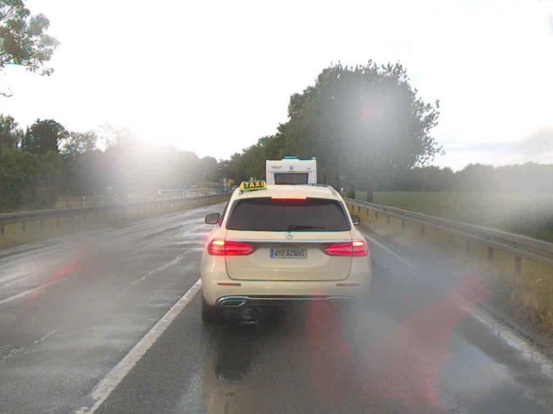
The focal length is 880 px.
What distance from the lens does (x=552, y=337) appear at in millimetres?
8596

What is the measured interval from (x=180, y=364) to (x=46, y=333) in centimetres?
224

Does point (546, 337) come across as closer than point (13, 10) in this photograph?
Yes

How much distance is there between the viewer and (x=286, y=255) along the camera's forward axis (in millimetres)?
8714

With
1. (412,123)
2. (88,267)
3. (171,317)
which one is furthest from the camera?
(412,123)

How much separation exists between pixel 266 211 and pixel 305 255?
599 mm

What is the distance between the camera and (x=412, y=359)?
25.0 ft

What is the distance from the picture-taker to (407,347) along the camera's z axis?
327 inches

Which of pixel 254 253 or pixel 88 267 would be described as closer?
pixel 254 253

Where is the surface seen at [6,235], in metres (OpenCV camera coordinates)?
(-8.26, 0.82, 27.63)

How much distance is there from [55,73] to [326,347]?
29684 millimetres

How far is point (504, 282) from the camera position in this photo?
1173 centimetres

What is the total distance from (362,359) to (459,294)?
4739 mm

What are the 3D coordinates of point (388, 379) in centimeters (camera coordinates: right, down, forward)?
(88, 130, 696)

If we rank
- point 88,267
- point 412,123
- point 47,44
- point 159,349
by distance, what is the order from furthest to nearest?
point 412,123
point 47,44
point 88,267
point 159,349

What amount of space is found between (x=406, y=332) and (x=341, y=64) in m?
62.9

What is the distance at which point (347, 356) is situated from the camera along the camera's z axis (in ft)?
26.0

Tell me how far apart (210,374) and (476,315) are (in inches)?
138

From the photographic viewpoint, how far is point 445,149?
227ft

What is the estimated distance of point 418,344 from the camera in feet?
27.4

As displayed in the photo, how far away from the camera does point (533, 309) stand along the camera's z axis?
10.0 m

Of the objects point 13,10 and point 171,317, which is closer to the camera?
point 171,317

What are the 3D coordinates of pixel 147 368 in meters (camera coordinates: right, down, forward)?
(-1.07, 1.28, 7.43)
